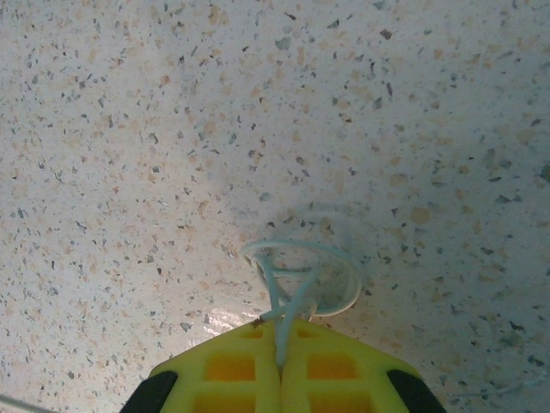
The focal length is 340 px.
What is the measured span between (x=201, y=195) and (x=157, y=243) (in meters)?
0.026

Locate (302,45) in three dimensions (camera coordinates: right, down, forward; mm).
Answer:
(7, -45, 91)

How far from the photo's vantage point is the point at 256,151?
9.9cm

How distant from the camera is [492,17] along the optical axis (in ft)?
0.240

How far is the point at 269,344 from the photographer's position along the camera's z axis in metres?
0.075

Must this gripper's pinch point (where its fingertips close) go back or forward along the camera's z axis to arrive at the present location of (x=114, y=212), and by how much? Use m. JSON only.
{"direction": "forward", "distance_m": 0.032}

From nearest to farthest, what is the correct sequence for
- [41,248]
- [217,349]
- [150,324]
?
[217,349] < [150,324] < [41,248]

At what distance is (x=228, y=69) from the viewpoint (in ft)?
0.331

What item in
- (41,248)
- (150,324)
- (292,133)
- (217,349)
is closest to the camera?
(217,349)

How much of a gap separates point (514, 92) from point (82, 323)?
16.4 cm

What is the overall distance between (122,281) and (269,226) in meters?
0.066

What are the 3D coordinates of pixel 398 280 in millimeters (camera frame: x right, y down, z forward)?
(31, 18, 86)

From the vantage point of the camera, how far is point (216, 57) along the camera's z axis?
10.2cm

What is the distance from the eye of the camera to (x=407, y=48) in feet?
0.264

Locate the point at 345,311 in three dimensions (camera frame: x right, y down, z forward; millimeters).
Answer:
(19, 28, 92)

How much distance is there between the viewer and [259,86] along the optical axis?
9.7cm

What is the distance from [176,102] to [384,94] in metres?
0.065

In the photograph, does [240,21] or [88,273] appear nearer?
[240,21]

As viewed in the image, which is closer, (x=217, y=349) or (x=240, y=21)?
(x=217, y=349)

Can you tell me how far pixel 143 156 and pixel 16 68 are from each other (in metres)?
0.081

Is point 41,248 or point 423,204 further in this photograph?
point 41,248

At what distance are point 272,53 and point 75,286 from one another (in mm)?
119

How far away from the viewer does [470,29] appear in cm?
7.5

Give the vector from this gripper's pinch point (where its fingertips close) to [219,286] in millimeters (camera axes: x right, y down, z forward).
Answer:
(-20, -10, 15)

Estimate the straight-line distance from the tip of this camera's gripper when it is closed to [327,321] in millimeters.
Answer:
14

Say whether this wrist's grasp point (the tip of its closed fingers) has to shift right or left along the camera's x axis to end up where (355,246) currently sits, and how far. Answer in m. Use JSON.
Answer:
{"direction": "right", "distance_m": 0.020}

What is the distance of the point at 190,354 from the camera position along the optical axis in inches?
2.80
